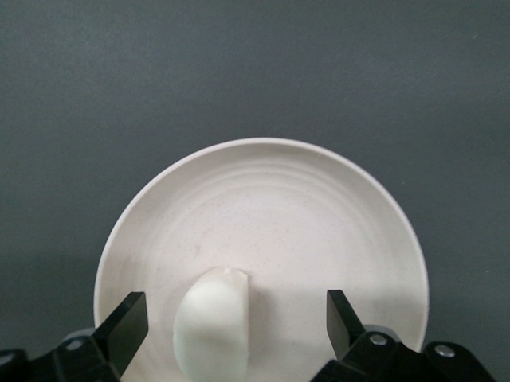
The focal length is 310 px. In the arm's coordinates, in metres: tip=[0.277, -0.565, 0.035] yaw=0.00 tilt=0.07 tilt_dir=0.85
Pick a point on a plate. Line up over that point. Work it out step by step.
Plate: at (319, 223)
Where the gripper would land: (238, 305)
Error right in the picture ≈ 0.053 m
Error up in the picture ≈ 0.042 m
Picture right, in the arm's axes = (cos(yaw), sin(yaw)) = (cos(0.00), sin(0.00)) = (1.000, 0.000)
Picture up, in the arm's axes = (-sin(yaw), cos(yaw)) = (0.000, 1.000)
Move = error right * picture right + error up * picture up = 0.053 * (1.000, 0.000) + 0.042 * (0.000, 1.000) = (0.053, 0.042) m
Goal = tip + move = (0.277, -0.565) + (0.053, 0.042) = (0.330, -0.523) m
Distance to move = sqrt(0.053^2 + 0.042^2) = 0.068 m
Already lined up (within 0.02 m)? 0.068 >= 0.02, so no
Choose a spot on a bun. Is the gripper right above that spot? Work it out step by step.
Bun: at (213, 322)
Where the gripper would land: (238, 305)
Error right in the picture ≈ -0.013 m
Error up in the picture ≈ -0.006 m
Picture right, in the arm's axes = (cos(yaw), sin(yaw)) = (cos(0.00), sin(0.00)) = (1.000, 0.000)
Picture up, in the arm's axes = (-sin(yaw), cos(yaw)) = (0.000, 1.000)
Move = error right * picture right + error up * picture up = -0.013 * (1.000, 0.000) + (-0.006) * (0.000, 1.000) = (-0.013, -0.006) m
Goal = tip + move = (0.277, -0.565) + (-0.013, -0.006) = (0.264, -0.571) m
Distance to move = sqrt((-0.013)^2 + (-0.006)^2) = 0.014 m
Lined up (within 0.02 m)? 0.014 < 0.02, so yes
